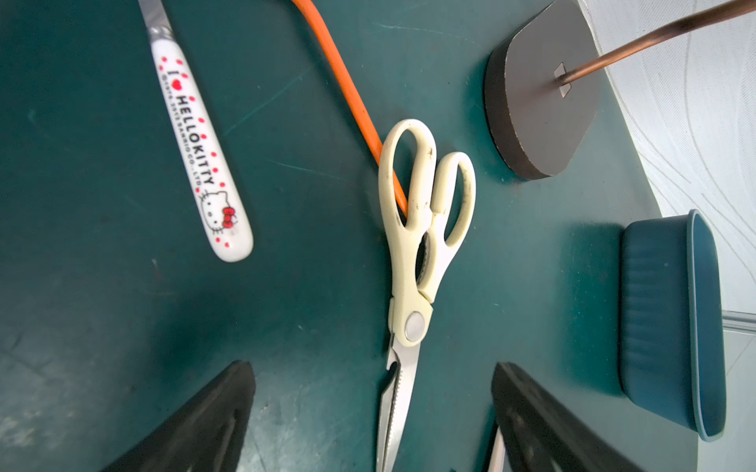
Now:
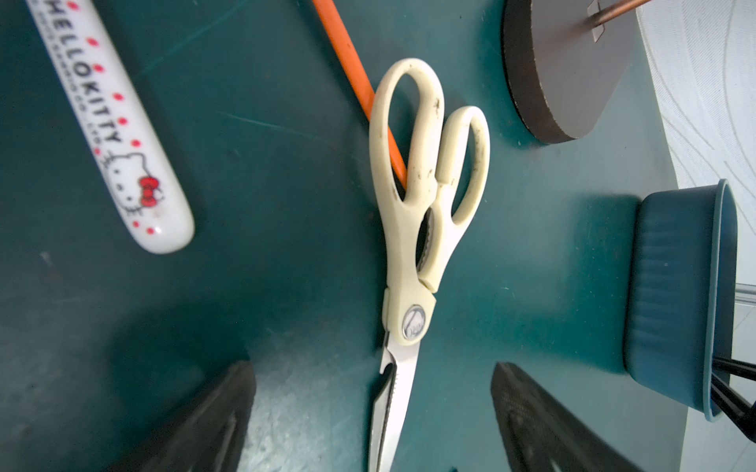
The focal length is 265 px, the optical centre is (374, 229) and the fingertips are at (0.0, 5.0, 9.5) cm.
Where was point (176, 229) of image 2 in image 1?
[243, 244]
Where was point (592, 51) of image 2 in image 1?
[561, 104]
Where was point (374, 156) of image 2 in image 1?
[382, 192]
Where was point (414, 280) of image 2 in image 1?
[414, 291]
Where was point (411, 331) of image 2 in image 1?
[413, 334]
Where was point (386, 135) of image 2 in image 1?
[391, 176]
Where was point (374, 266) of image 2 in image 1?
[382, 279]
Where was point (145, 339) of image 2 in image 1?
[213, 326]
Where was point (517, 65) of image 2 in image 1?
[496, 118]
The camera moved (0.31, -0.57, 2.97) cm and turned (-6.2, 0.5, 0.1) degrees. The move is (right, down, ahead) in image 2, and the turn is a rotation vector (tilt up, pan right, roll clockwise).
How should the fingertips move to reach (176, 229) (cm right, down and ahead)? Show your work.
Same point in image 1: (243, 244)
Lens distortion: small
With the camera's turn undone = (243, 244) rotated by (6.2, -0.5, -0.1) degrees = (240, 216)
Disparity in x = 240 - 176 = 64 px
Pixels from centre = 240 - 374 = -134 px
Depth = (focal length · move right - pixels from centre · move ahead) / disparity = (265 · 0.31 - (-134) · 2.97) / 64 = (82.15 - (-397.98)) / 64 = 480.13 / 64 = 7.5 cm
Right of the camera = (x - centre x) · depth / focal length = (176 - 374) · 7.5 / 265 = -5.6 cm
Down from the camera = (y - centre y) · depth / focal length = (229 - 229) · 7.5 / 265 = 0.0 cm
From the fingertips = (right, down, depth) - fingertips = (-5.6, 0.0, 7.5) - (0.0, 5.0, 9.5) = (-5.6, -5.0, -2.0) cm
If I closed now, would that point be between the fingertips? no
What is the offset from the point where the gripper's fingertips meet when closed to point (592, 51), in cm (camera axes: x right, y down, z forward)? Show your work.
Same point in image 1: (561, 104)
Lens distortion: small
With the camera's turn undone = (561, 104) rotated by (6.2, -0.5, -0.1) degrees = (568, 68)
Disparity in x = 568 - 592 = -24 px
Pixels from centre = 568 - 374 = 194 px
Depth = (focal length · move right - pixels from centre · move ahead) / disparity = (265 · 0.31 - 194 · 2.97) / (-24) = (82.15 - 576.18) / (-24) = -494.03 / (-24) = 20.6 cm
Right of the camera ≈ 17.1 cm
Down from the camera ≈ -13.0 cm
From the fingertips = (right, down, depth) - fingertips = (17.1, -13.0, 20.6) - (0.0, 5.0, 9.5) = (17.1, -18.0, 11.1) cm
If I closed now, would that point be between the fingertips? no
